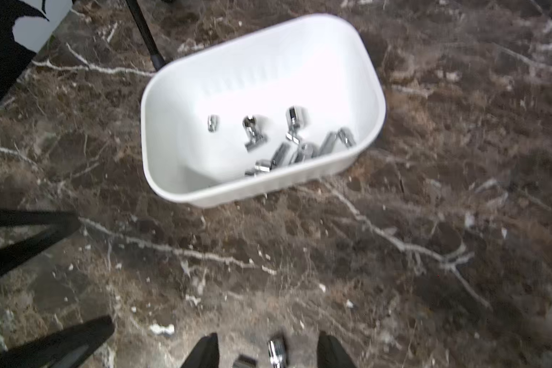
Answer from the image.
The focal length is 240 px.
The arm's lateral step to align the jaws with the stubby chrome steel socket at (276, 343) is 1.0 centimetres to the right.
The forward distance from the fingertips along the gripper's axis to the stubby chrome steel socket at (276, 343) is 9.2 centimetres.
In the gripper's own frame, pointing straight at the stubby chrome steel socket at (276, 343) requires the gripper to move down.
